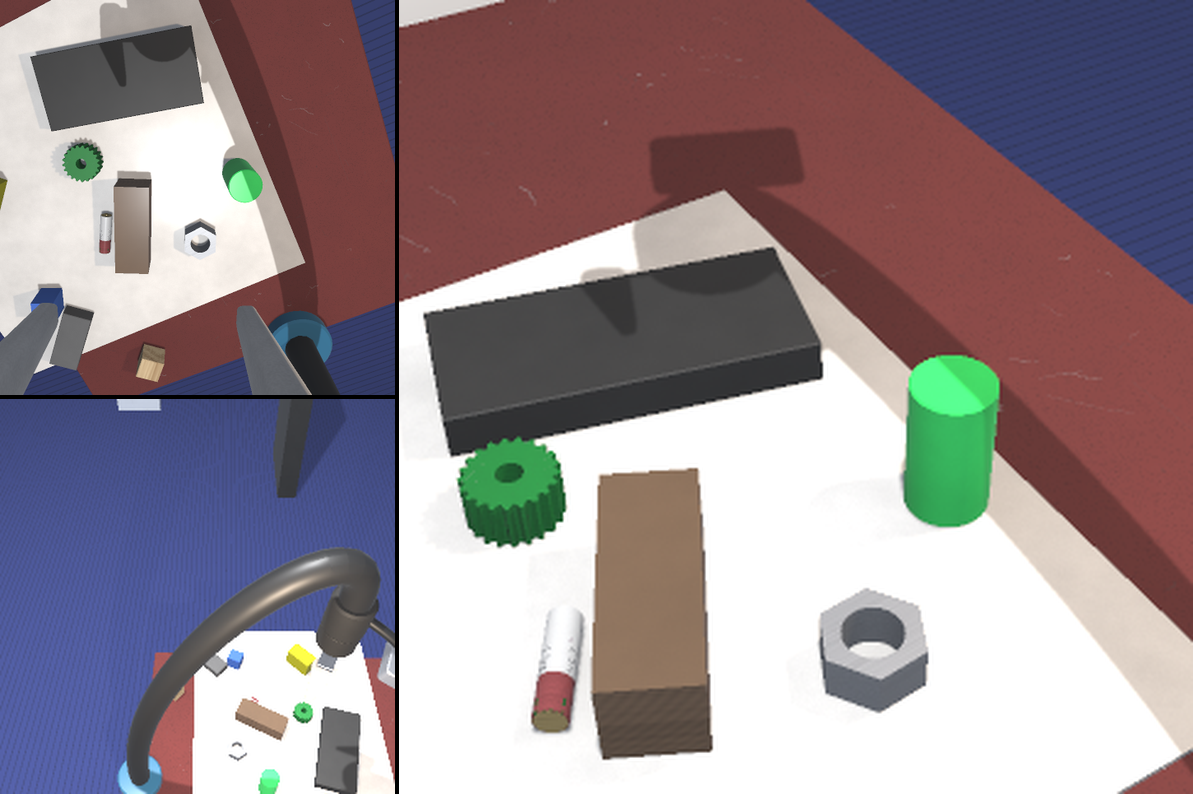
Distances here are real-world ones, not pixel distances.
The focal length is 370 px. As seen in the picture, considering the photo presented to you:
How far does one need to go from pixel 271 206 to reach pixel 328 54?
188mm

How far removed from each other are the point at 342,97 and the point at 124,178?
27.5 centimetres

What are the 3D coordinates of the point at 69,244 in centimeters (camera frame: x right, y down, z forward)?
(-16.6, 6.1, 48.0)

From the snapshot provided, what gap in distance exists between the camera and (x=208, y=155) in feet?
1.490

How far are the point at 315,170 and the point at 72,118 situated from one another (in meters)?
0.296

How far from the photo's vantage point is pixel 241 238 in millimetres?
487

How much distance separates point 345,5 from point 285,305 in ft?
1.240

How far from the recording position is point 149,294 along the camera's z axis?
0.506 meters

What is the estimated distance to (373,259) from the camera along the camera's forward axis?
507mm

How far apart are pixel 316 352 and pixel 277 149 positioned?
263mm

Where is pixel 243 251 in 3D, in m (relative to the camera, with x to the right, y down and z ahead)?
(0.061, 0.071, 0.493)

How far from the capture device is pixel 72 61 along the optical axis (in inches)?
15.57

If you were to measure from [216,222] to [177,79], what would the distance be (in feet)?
0.597

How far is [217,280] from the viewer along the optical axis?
1.653 feet

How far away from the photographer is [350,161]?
18.35 inches

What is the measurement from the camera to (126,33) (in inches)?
16.17

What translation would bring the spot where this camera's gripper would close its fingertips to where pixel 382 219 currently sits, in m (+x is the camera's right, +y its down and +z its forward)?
(0.258, -0.018, 0.344)

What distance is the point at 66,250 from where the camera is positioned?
483 millimetres

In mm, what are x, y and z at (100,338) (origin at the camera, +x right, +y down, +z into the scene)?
(-136, 198, 523)

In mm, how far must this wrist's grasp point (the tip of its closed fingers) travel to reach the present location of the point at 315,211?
379
